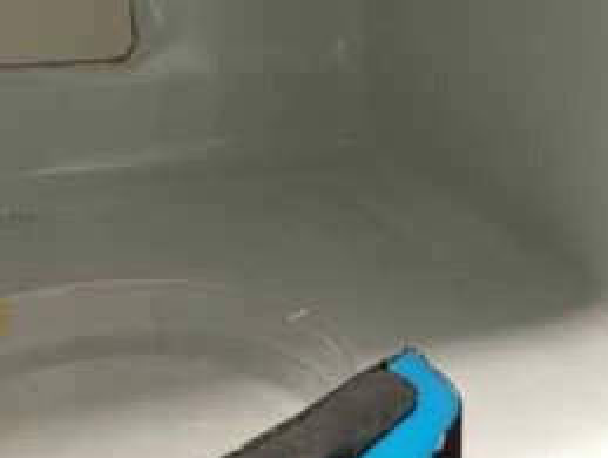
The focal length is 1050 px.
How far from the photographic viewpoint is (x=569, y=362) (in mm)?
249

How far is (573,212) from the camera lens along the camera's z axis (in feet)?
0.942

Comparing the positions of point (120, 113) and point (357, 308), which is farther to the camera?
point (120, 113)

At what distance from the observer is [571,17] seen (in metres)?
0.279

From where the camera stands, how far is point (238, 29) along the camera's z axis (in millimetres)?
387

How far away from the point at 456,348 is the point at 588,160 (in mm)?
65

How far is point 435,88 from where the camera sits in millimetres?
354

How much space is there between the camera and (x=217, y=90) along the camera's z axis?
15.42 inches

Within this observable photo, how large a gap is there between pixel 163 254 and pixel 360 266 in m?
0.058

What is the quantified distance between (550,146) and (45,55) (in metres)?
0.174

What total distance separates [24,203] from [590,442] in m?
0.212

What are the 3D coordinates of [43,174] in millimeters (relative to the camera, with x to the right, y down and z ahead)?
(-89, -18, 377)

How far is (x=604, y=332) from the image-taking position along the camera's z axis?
0.261m

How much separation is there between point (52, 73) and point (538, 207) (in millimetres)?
172

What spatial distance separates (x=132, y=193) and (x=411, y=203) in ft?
0.309

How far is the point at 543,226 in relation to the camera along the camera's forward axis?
11.86 inches

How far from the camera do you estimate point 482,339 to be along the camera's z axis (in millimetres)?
263

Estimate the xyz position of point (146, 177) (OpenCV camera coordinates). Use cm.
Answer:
(-5.4, -1.8, 37.8)

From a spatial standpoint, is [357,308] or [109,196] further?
[109,196]

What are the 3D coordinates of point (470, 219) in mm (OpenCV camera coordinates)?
(52, -3, 330)
